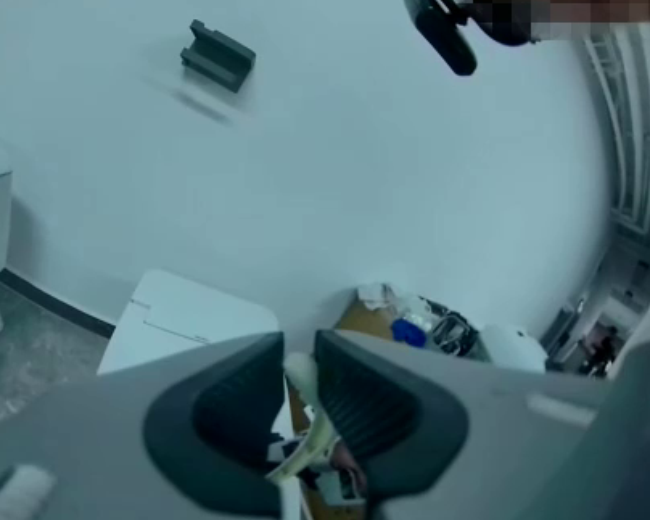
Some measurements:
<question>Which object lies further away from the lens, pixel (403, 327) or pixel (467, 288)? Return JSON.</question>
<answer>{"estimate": "pixel (467, 288)"}</answer>
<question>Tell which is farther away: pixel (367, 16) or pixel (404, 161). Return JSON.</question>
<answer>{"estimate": "pixel (404, 161)"}</answer>
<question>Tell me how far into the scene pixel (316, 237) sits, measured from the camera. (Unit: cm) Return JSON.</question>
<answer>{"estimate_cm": 80.5}</answer>
